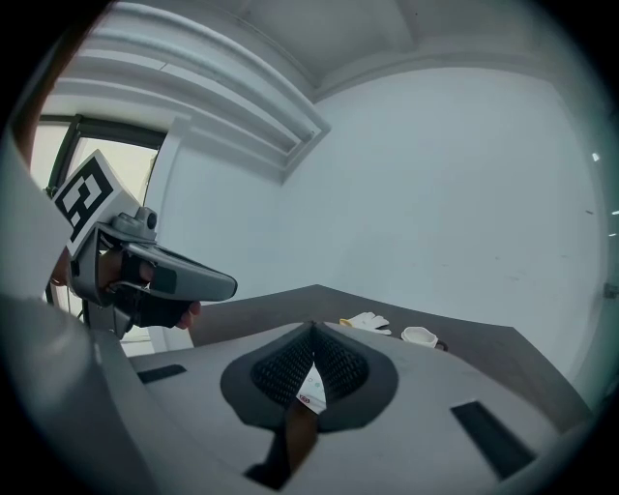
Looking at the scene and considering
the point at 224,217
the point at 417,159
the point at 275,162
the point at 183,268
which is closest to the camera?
the point at 183,268

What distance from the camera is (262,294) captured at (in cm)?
134.7

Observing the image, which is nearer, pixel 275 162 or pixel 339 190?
pixel 339 190

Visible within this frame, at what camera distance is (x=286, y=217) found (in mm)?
1329

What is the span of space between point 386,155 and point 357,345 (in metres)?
1.09

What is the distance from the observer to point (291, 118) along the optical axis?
1.00m

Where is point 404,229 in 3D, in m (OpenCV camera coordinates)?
(0.519, -0.106, 0.736)

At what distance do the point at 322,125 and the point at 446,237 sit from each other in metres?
1.25

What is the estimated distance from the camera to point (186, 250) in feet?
2.74

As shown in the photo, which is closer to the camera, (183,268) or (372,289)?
(183,268)

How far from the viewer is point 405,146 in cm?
71.9

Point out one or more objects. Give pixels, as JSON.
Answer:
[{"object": "pack", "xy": [311, 386]}]

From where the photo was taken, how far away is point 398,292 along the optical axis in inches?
28.82

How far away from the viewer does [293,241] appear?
1.25m

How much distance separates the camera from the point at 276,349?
0.223ft

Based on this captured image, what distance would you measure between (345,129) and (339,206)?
0.69 meters

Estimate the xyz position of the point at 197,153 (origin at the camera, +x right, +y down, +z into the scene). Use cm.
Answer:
(-84.0, -70.4, 80.2)
